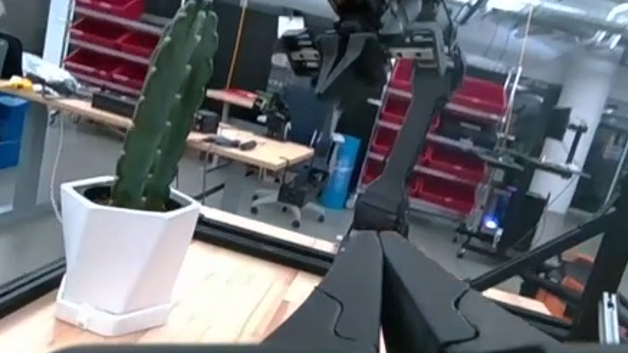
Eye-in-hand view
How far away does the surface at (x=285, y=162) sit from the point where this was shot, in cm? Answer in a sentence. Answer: Relative to the camera, the surface at (x=285, y=162) sits at a depth of 216 centimetres.
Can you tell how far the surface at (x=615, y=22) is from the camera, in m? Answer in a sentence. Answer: The surface at (x=615, y=22) sits 4.23 metres from the camera.
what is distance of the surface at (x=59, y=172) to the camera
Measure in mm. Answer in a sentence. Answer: In this image, the depth of the surface at (x=59, y=172) is roughly 3372 millimetres.
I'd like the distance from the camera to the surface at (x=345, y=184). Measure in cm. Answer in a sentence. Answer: Along the camera's viewing axis, the surface at (x=345, y=184) is 467 centimetres out.
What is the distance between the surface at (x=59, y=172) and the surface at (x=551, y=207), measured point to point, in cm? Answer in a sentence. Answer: The estimated distance from the surface at (x=551, y=207) to the surface at (x=59, y=172) is 394 centimetres.
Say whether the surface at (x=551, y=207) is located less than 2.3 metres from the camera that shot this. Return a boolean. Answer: false
